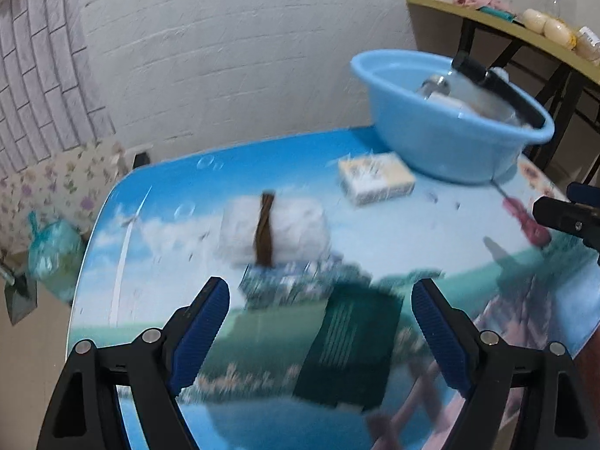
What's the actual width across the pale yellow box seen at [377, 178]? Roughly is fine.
3 in.

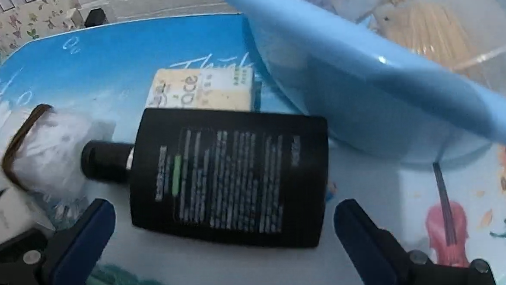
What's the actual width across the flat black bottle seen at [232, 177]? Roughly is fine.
2 in.

